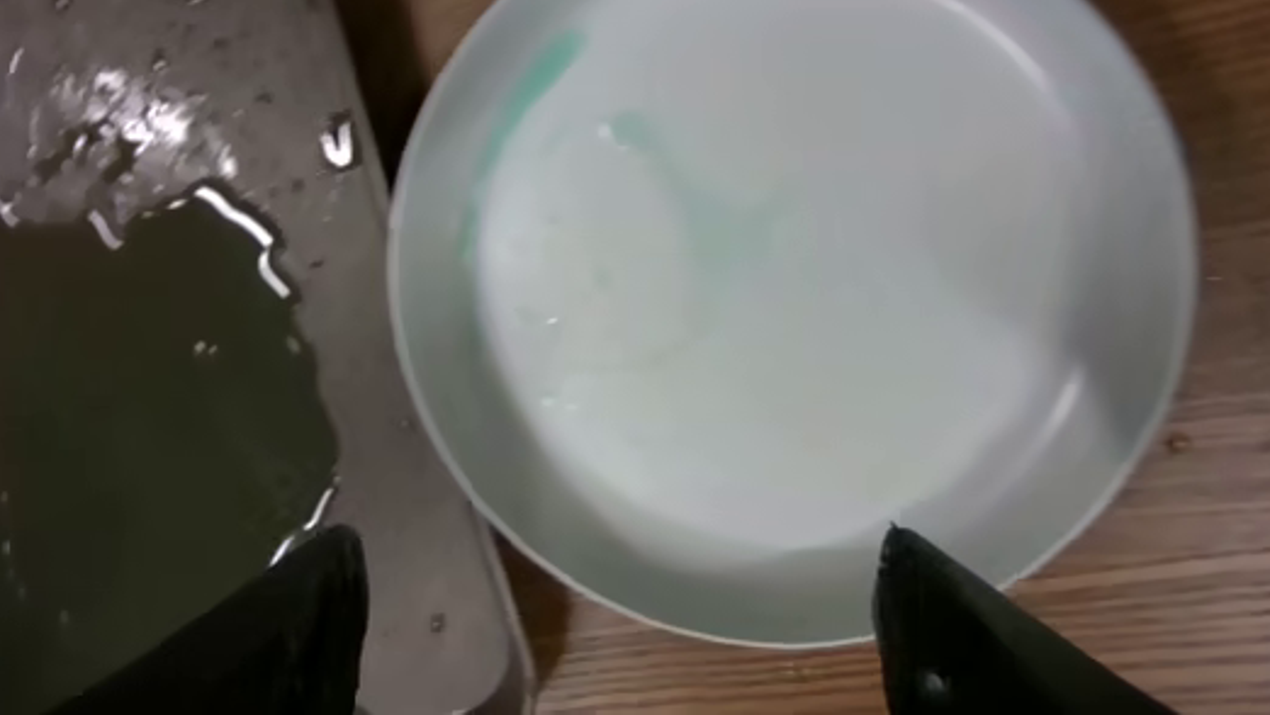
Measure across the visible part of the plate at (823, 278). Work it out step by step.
Physical size ≈ 19.1 cm
Opposite edges: (420, 407), (1164, 112)
Size in the image = √((1164 − 420)² + (407 − 112)²) = 800 px
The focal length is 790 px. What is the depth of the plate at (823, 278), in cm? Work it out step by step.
Distance from the camera = focal length × physical size / size in the image = 790 × 19.1 / 800 = 18.9 cm
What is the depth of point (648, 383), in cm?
22.5
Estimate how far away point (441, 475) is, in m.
0.248
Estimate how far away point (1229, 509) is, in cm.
20.3
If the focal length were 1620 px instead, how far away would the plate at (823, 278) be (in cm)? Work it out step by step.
Distance from the camera = focal length × physical size / size in the image = 1620 × 19.1 / 800 = 38.7 cm
